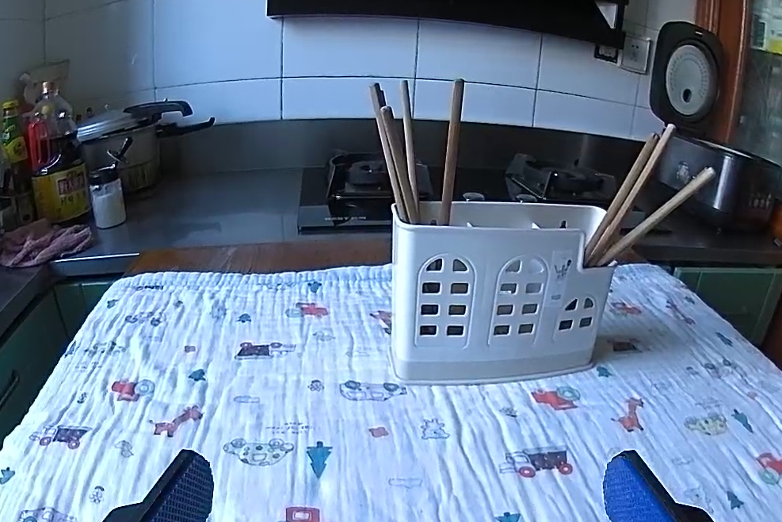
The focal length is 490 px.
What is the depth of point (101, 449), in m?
0.312
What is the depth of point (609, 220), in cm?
37.7
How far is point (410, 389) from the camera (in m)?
0.414
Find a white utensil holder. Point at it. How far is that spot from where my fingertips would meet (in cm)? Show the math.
Where the fingertips would meet: pixel (408, 445), depth ≈ 13.1 cm
White utensil holder: pixel (493, 297), depth ≈ 38.4 cm
Forward = object depth − fingertip depth = 38.4 − 13.1 = 25.3 cm
Right of the fingertips ≈ 6.7 cm
Down from the fingertips ≈ -5.1 cm
Straight-line distance = √(forward² + right² + down²) = √(25.3² + 6.7² + (-5.1)²) = 26.7 cm
